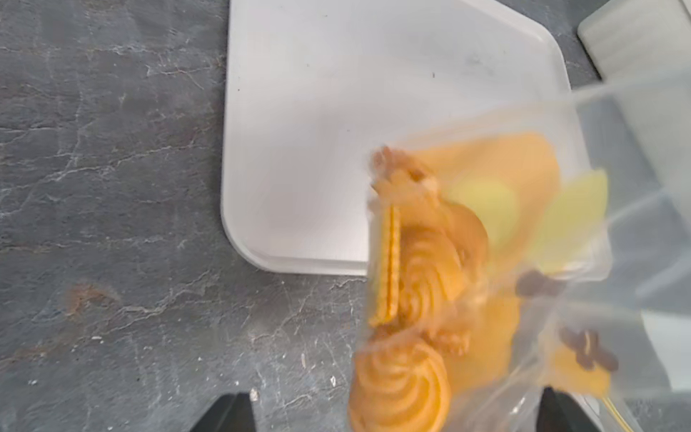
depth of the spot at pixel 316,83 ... 325 millimetres
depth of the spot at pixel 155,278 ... 247 millimetres
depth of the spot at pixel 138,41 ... 270 millimetres
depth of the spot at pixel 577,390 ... 229 millimetres
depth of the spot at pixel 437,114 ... 385 millimetres
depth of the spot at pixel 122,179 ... 249 millimetres
